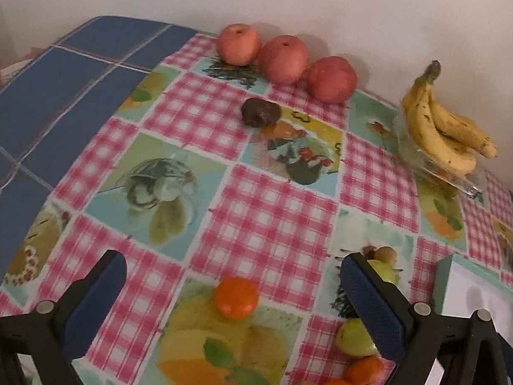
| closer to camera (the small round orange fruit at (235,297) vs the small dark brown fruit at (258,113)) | The small round orange fruit. |
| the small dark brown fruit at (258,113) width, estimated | 3.5 centimetres. |
